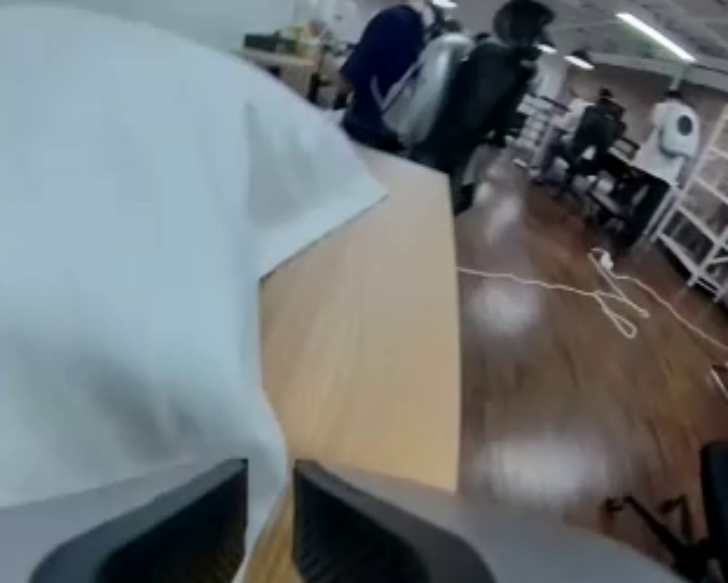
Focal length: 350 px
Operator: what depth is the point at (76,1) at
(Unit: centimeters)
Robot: 88 centimetres
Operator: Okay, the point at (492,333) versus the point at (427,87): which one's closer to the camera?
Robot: the point at (427,87)
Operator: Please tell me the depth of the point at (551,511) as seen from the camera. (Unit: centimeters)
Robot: 106 centimetres
